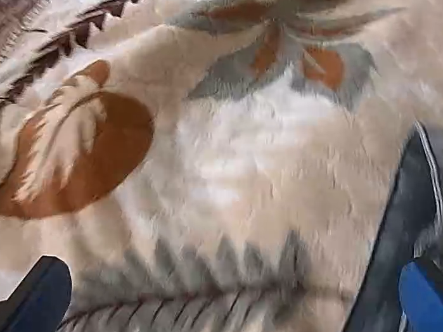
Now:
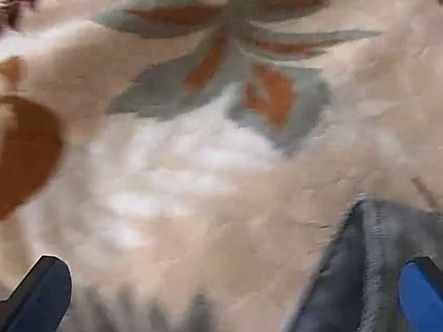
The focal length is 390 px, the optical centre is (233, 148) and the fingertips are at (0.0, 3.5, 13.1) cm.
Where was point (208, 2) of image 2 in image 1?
[259, 0]
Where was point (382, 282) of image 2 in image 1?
out of view
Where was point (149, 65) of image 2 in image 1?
[220, 56]
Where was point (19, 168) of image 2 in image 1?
[112, 153]
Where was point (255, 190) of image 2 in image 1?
[324, 139]
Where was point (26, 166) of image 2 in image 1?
[119, 151]
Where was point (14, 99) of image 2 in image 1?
[102, 94]
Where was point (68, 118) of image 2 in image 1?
[153, 106]
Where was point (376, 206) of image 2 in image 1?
[428, 131]
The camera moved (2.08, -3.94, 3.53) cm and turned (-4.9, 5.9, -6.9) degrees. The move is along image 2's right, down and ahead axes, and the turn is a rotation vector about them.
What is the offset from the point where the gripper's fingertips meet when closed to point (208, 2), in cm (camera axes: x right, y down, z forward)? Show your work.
Match in image 1: (259, 0)
Lens distortion: small
With the camera's turn undone = (259, 0) rotated by (4.9, -5.9, 6.9) degrees = (239, -37)
Shift in y = -37 − 2 = -39 px
Pixels from centre = -37 − 148 = -185 px
Depth = (focal length × move down − pixels from centre × move ahead) / shift = (390 × (-3.94) − (-185) × 3.53) / (-39) = (-1536.6 − (-653.05)) / (-39) = -883.55 / (-39) = 22.7 cm
Right of the camera ≈ -1.5 cm
Down from the camera ≈ -9.0 cm
From the fingertips = (right, down, depth) − fingertips = (-1.5, -9.0, 22.7) − (0.0, 3.5, 13.1) = (-1.5, -12.5, 9.6) cm
Is that point where the fingertips would close? no
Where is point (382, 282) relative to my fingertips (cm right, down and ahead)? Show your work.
Match in image 1: out of view, so can't triangulate
Estimated depth ≈ 14.4 cm
Right of the camera ≈ 6.1 cm
Down from the camera ≈ 5.5 cm
From the fingertips = (right, down, depth) − fingertips = (6.1, 5.5, 14.4) − (0.0, 3.5, 13.1) = (6.1, 2.0, 1.3) cm
Is that point where the fingertips would close? no
